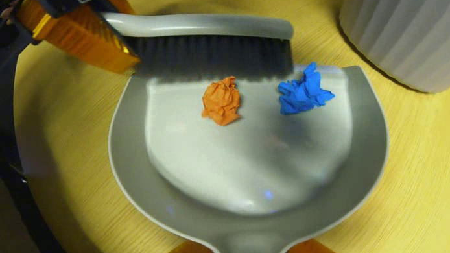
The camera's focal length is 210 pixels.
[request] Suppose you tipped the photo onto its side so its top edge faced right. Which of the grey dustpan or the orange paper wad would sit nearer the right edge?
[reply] the orange paper wad
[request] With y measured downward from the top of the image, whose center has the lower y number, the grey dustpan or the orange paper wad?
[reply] the orange paper wad
